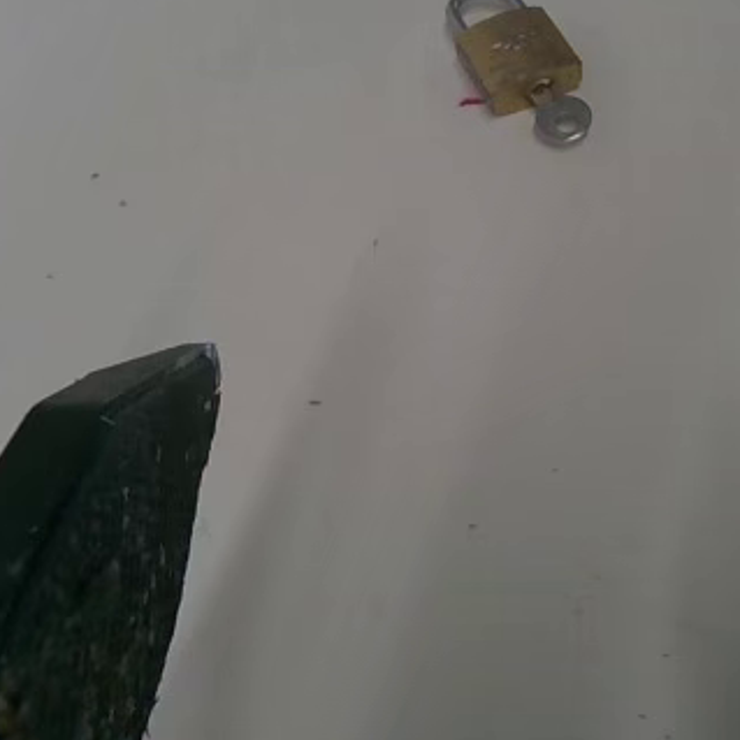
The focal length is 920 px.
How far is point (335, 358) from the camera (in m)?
0.18
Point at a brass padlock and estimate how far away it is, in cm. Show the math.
Pixel: (516, 56)
Edge pixels: (481, 89), (563, 37)
Apparent size = sqrt((563 - 481)^2 + (89 - 37)^2) = 97 px
Real size: about 2.2 cm
Depth = focal length * real size / apparent size = 920 * 2.2 / 97 = 20.9 cm
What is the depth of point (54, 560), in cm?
6.3
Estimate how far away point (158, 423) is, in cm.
8.4
